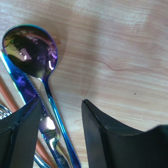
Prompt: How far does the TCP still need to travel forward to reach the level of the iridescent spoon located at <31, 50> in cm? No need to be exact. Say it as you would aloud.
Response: One centimetre

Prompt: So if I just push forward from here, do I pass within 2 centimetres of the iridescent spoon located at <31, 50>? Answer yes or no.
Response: No

